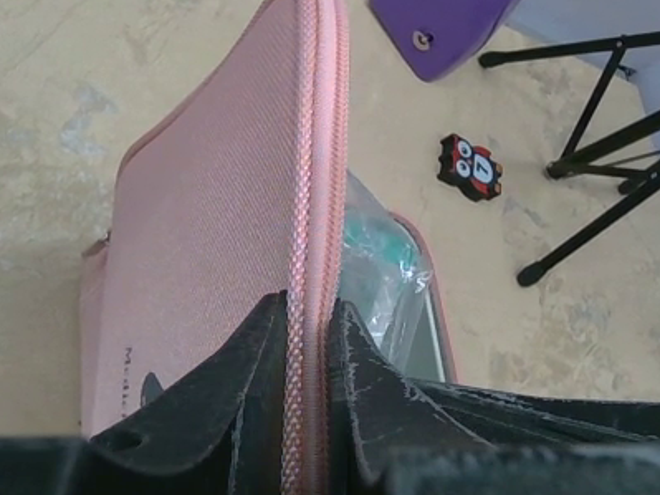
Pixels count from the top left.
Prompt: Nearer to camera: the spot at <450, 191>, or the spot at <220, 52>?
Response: The spot at <220, 52>

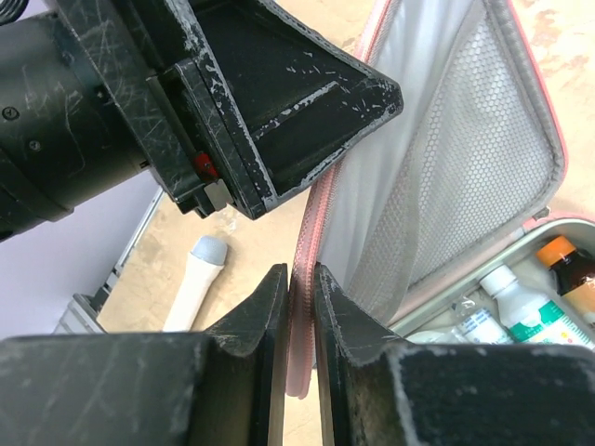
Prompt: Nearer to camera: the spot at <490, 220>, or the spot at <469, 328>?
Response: The spot at <490, 220>

